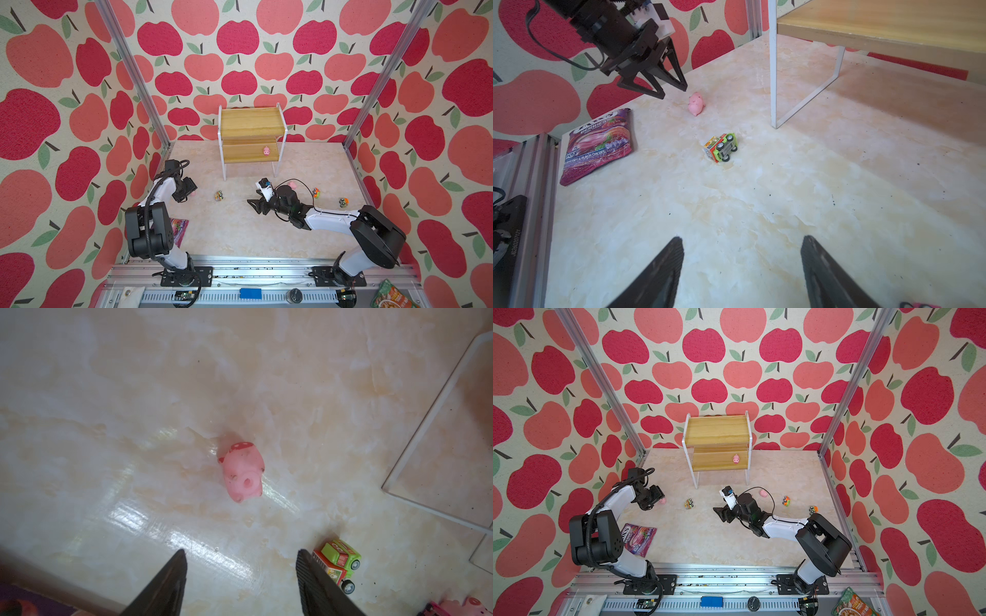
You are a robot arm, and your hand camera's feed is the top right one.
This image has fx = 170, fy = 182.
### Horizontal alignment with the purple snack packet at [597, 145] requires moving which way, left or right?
Left for the purple snack packet at [597, 145].

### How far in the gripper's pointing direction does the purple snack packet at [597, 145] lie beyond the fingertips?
Approximately 236 millimeters.

